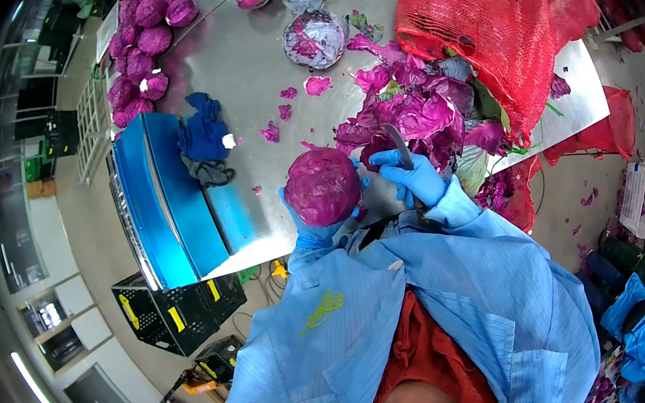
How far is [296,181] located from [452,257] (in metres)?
0.232

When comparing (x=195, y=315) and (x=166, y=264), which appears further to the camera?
(x=195, y=315)

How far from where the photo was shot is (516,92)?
12.75 inches

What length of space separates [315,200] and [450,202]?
0.197 metres

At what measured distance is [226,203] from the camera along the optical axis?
25.74 inches

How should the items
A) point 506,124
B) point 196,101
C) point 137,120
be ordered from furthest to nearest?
1. point 196,101
2. point 137,120
3. point 506,124

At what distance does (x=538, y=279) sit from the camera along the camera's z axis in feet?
0.527

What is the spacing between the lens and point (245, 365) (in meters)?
0.201

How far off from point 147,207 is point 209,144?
0.244 m

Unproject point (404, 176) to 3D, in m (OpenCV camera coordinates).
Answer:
(0.123, -0.038, 0.347)

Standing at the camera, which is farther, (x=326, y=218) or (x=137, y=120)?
(x=137, y=120)

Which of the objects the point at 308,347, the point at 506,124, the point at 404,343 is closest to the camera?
the point at 404,343

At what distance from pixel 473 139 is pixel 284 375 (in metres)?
0.533

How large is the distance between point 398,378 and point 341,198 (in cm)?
24.5

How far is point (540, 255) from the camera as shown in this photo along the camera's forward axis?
0.596 ft

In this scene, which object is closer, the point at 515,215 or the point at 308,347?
the point at 308,347

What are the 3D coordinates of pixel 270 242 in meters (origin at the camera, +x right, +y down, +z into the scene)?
(-0.141, 0.110, 0.634)

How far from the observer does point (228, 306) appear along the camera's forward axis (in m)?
1.116

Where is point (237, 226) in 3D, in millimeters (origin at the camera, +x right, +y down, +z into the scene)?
(-240, 72, 655)

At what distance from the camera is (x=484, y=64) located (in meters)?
0.326

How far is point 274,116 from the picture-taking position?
1.842 ft

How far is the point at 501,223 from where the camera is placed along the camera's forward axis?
0.332 metres

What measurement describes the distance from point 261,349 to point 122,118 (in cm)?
89.3
